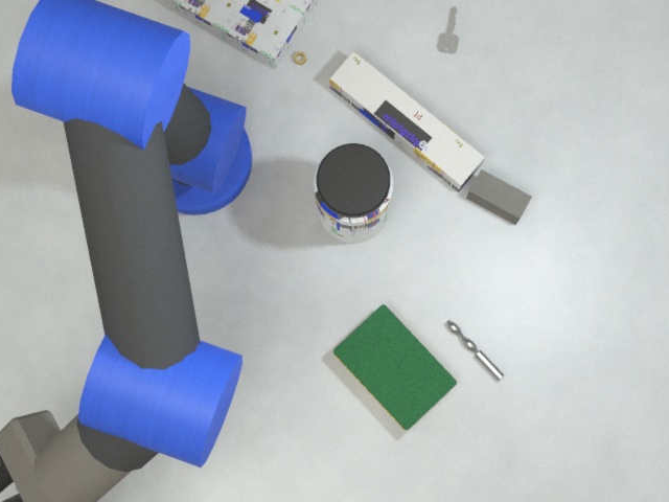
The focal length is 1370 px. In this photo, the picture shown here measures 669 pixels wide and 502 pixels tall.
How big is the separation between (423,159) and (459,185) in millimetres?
49

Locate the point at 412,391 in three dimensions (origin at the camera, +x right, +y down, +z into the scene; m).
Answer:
(0.081, 0.146, 1.416)

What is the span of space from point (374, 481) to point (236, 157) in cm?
37.1

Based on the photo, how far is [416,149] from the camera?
1.444 metres

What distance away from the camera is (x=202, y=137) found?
1278mm

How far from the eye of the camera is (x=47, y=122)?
149.3 centimetres

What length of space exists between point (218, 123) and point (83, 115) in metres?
0.345

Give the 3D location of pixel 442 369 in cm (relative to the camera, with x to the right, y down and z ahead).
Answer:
(11.3, 12.3, 141.9)

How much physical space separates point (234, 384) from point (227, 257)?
38.5cm

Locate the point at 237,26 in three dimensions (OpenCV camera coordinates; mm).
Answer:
(-104, -240, 1465)

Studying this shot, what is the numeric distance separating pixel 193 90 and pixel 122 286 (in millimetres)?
375

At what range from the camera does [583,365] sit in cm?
144.4

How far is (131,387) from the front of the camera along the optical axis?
103.2cm

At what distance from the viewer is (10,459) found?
1.168 metres

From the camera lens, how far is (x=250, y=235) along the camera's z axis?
4.824ft

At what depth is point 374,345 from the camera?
1424 mm

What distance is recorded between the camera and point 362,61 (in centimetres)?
146.0

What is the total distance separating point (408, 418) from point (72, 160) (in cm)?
54.2
